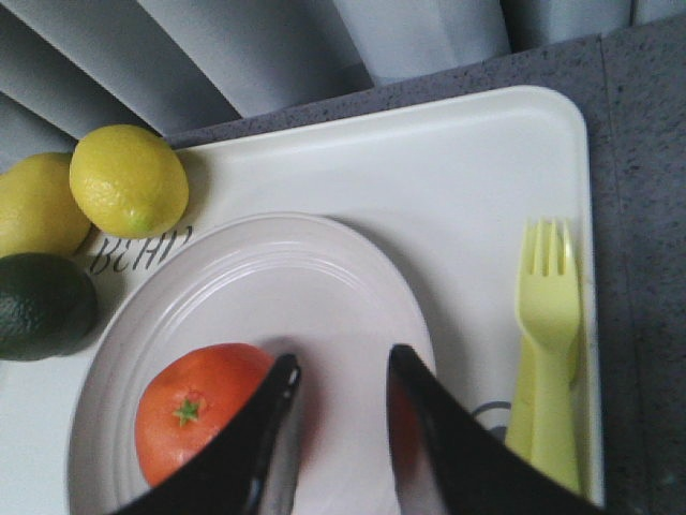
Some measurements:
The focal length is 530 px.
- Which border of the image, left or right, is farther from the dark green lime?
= right
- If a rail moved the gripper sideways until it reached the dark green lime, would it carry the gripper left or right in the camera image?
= left
